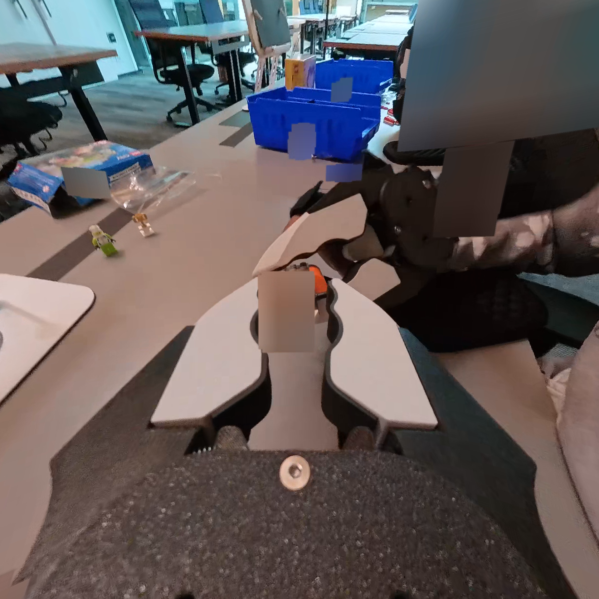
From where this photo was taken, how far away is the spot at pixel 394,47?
194.8 centimetres
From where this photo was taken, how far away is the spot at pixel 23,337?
26.4 centimetres
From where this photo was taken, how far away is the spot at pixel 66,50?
143.6 centimetres
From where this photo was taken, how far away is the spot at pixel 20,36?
320.5 centimetres
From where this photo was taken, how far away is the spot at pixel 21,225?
40.1 centimetres
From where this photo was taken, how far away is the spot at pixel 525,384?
24.2 centimetres
